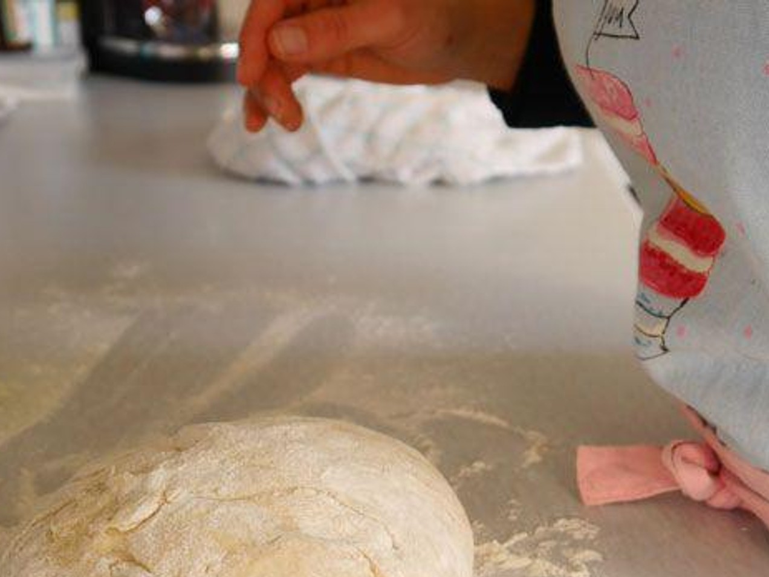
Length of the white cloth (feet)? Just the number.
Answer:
1.2
